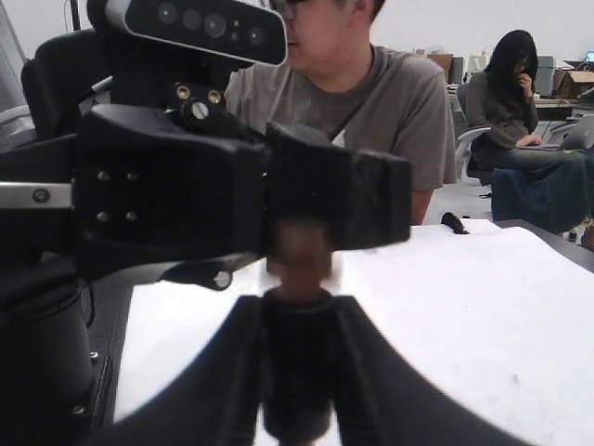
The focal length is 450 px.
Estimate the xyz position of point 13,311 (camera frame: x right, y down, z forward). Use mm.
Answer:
(-194, 74, 313)

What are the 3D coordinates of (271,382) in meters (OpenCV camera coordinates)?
(-0.006, 0.044, 0.111)

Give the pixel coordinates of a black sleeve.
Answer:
[297, 373]

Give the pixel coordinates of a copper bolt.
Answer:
[299, 245]

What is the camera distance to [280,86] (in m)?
0.721

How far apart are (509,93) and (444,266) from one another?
228.6 cm

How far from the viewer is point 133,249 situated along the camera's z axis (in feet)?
0.416

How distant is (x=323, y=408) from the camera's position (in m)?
0.111

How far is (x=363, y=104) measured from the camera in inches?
27.44

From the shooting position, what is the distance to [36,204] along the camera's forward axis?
0.146 metres

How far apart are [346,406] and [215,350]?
0.101 feet

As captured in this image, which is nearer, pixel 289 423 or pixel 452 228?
pixel 289 423

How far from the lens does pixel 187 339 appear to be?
47.4 centimetres

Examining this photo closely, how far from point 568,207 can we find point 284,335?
233.2 cm

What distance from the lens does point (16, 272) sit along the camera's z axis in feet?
0.991

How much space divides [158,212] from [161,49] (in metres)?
0.098

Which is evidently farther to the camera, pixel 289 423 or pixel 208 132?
pixel 208 132

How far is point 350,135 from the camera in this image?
2.371 feet

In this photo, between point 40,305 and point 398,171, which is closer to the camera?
point 398,171
